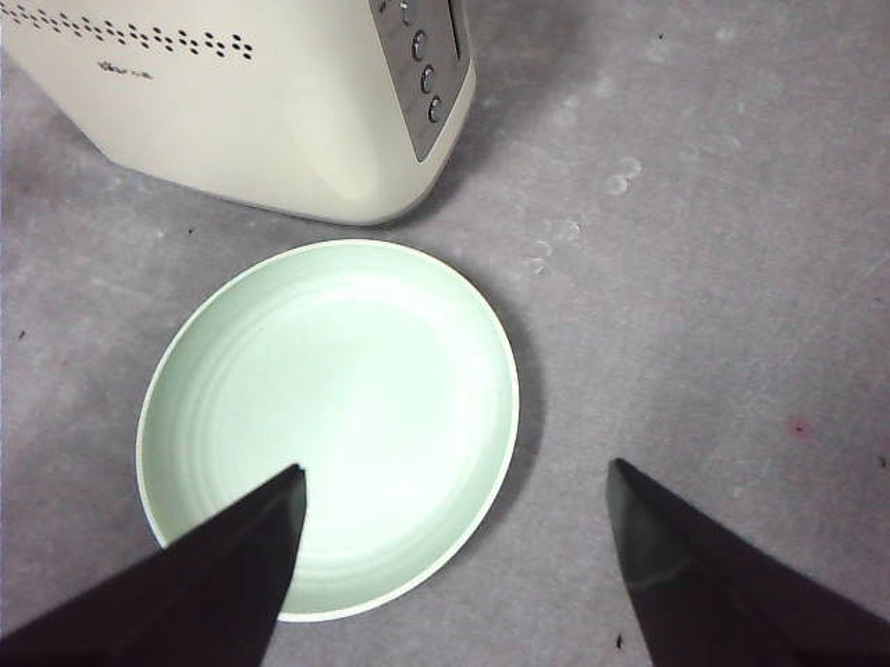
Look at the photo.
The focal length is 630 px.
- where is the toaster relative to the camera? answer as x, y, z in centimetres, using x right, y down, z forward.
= (-6.3, -10.3, 29.1)
